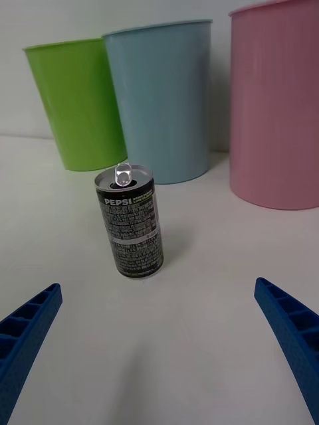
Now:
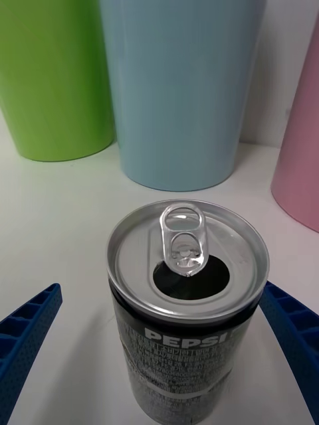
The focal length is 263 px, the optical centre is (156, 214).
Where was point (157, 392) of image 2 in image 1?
[117, 242]
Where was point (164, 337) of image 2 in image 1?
[110, 200]
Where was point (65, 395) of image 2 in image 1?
[84, 268]
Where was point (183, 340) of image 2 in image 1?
[115, 200]
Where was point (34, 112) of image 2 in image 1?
[75, 139]
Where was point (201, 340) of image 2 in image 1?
[121, 200]
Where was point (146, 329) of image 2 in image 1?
[105, 199]
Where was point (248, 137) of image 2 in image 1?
[225, 148]
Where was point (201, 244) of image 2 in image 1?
[128, 175]
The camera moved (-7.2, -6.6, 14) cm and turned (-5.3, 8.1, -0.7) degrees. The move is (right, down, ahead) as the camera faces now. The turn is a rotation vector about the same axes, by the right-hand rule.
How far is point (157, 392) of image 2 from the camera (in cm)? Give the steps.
In image 1: (117, 242)
Lens distortion: small
Corrected for the turn = (117, 242) rotated by (5.3, -8.1, 0.7) degrees = (78, 217)
Parallax in y = 217 − 392 = -175 px
Pixels from centre = 217 − 214 = 3 px
Depth = (focal length × move down − pixels from centre × move ahead) / parallax = (263 × (-6.6) − 3 × 14) / (-175) = (-1735.8 − 42) / (-175) = -1777.8 / (-175) = 10.2 cm
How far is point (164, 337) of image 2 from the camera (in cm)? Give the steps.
In image 1: (110, 200)
Lens distortion: small
Corrected for the turn = (110, 200) rotated by (5.3, -8.1, 0.7) degrees = (70, 174)
Parallax in y = 174 − 337 = -163 px
Pixels from centre = 174 − 214 = -40 px
Depth = (focal length × move down − pixels from centre × move ahead) / parallax = (263 × (-6.6) − (-40) × 14) / (-163) = (-1735.8 − (-560)) / (-163) = -1175.8 / (-163) = 7.2 cm
